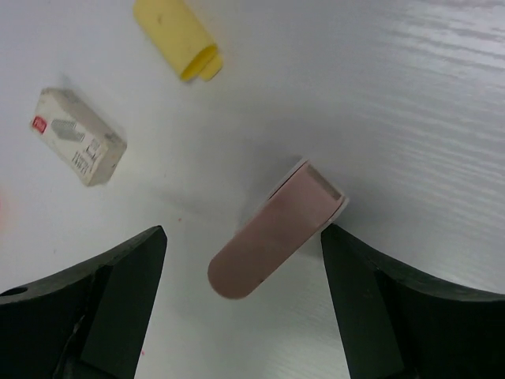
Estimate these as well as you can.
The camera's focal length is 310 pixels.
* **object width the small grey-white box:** 3.3 cm
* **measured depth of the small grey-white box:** 17.5 cm
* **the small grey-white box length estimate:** 5.7 cm
